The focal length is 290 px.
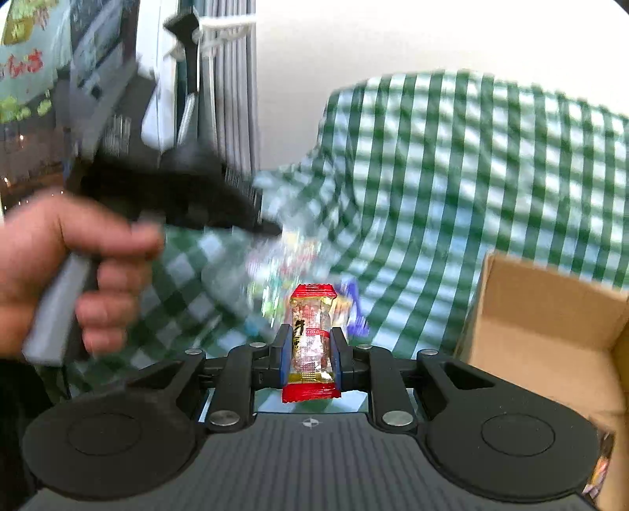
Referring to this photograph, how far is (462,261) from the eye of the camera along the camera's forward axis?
0.536 metres

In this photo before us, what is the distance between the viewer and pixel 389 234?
0.613 m

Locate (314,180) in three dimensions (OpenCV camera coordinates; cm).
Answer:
(0.3, -17.1, 58.2)

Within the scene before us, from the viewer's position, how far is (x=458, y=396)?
0.197 ft

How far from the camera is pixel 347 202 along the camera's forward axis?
0.614 metres

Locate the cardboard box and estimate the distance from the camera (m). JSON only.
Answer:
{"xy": [550, 311], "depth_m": 0.315}

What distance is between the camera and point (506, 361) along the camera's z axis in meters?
0.293

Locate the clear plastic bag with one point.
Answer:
[287,263]

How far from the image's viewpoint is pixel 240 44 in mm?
757

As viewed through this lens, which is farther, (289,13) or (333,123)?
(289,13)

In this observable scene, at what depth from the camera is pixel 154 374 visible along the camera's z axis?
7.2cm

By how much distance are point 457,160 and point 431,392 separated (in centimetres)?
57.4

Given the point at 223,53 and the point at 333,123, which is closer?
the point at 333,123

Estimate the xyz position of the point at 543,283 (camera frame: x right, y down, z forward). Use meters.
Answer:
(0.318, 0.026, 0.313)

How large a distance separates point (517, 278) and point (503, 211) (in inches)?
8.53

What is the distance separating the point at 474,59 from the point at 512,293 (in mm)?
612

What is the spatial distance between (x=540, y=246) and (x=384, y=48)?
0.658 meters

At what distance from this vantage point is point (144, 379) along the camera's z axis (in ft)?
0.226

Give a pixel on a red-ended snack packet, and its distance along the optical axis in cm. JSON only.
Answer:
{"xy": [313, 334], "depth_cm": 12.8}

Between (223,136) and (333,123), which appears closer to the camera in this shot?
(333,123)
